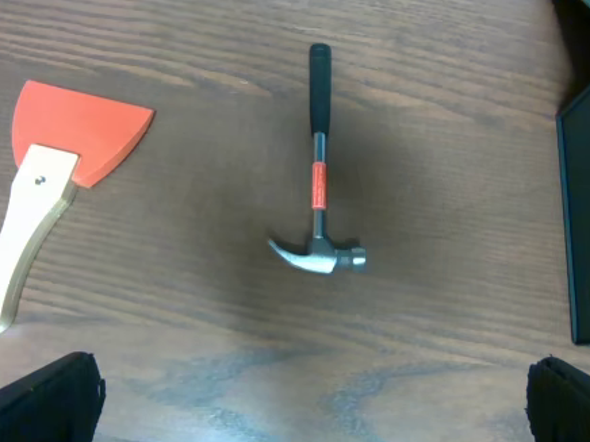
Could you check which is nearer to the camera, the hammer at column 318, row 170 or the point at column 558, row 29?
=> the hammer at column 318, row 170
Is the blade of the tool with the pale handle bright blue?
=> No, it is orange-red.
what depth is the scraper at column 43, row 184 at
=> 30.1 cm
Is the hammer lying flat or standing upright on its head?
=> It is lying flat.
Along the viewing direction, how far away is the point at column 374, row 357?
=> 28.2 cm
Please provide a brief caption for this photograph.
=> Tools on a wood-grain surface, seen from above.
